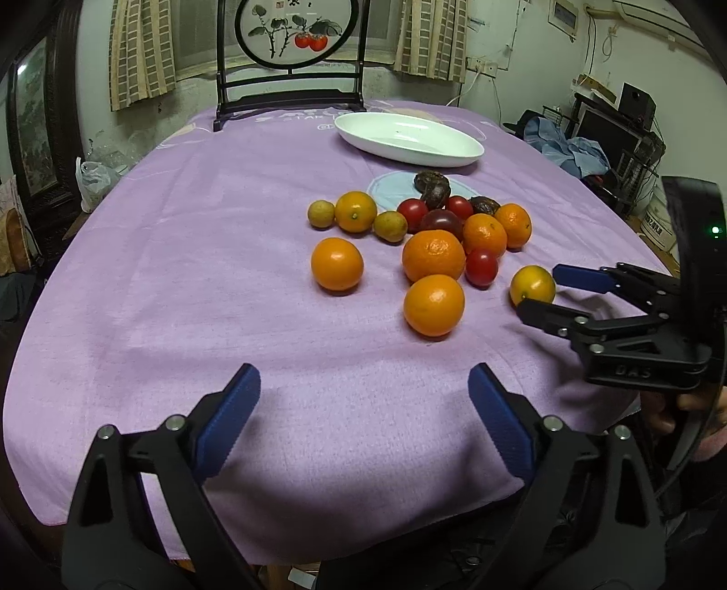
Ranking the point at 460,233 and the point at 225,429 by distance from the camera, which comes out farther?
The point at 460,233.

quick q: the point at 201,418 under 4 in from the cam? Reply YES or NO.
YES.

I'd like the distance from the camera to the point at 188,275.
7.6 in.

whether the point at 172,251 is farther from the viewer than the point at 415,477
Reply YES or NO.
YES.

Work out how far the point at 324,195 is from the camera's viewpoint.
11.3 in.

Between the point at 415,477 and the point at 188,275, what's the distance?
8.3 in.

